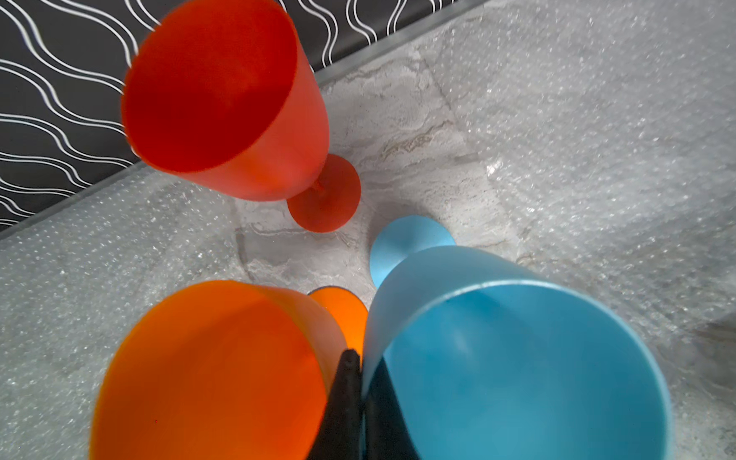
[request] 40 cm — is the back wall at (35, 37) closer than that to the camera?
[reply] yes
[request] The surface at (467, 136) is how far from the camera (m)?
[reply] ~0.262 m
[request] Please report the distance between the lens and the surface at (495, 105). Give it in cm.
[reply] ~26.2 cm
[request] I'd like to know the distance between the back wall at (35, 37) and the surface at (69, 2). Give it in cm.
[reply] ~4.1 cm
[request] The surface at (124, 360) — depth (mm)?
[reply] ~107 mm
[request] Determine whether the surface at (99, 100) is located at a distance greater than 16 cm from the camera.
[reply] yes
